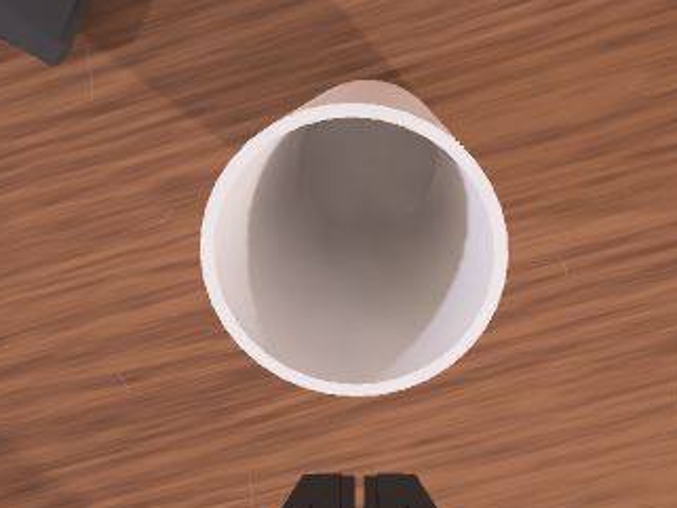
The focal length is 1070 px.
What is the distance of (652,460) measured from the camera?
358 mm

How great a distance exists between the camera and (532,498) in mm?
365

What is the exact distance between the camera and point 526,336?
346 millimetres

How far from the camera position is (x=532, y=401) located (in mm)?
353

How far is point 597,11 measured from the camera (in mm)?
314

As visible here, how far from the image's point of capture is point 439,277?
27.8cm

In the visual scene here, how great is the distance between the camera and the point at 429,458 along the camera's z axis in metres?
0.362

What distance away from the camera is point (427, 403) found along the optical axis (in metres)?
0.356
